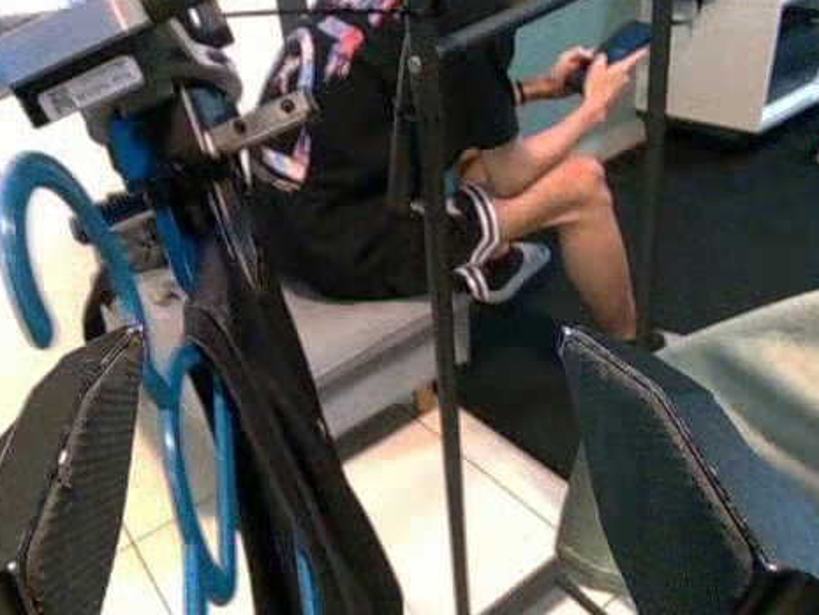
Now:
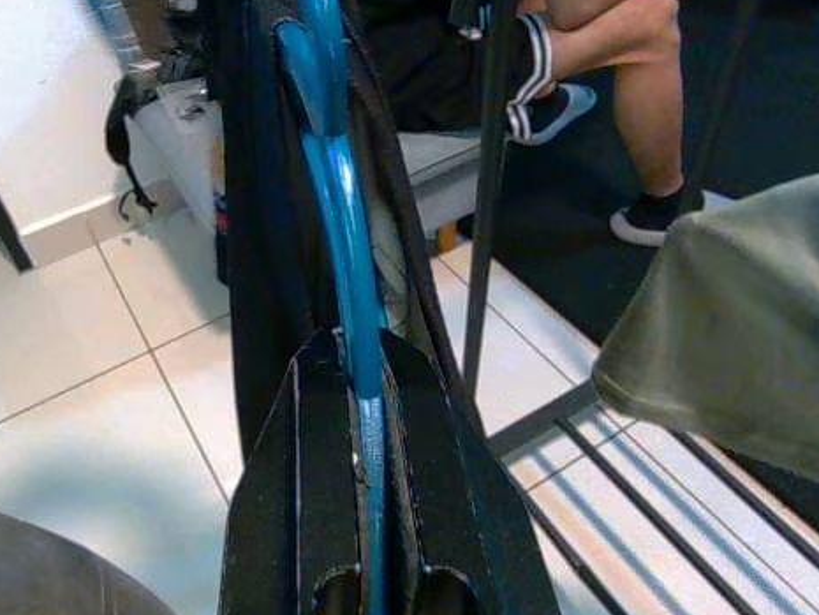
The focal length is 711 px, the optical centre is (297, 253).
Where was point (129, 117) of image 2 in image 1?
[105, 306]
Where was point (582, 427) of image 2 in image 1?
[582, 588]
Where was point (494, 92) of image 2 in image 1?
[435, 268]
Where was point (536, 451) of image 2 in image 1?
out of view
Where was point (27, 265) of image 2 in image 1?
hidden
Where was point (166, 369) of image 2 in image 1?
[150, 562]
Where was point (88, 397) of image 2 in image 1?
hidden
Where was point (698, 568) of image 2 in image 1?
out of view
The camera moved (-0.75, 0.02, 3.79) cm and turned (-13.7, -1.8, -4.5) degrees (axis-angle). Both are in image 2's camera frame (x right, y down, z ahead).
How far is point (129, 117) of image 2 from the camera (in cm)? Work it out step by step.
Same point in image 1: (105, 306)
Lens distortion: small
Without the rotation = (105, 306) rotated by (13.7, 1.8, 4.5) degrees = (130, 121)
Parallax in y = 121 − 117 = 4 px, too small to triangulate
Depth ≈ 119.4 cm
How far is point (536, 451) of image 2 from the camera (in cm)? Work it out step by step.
Same point in image 1: out of view, so can't triangulate
Depth ≈ 103.2 cm
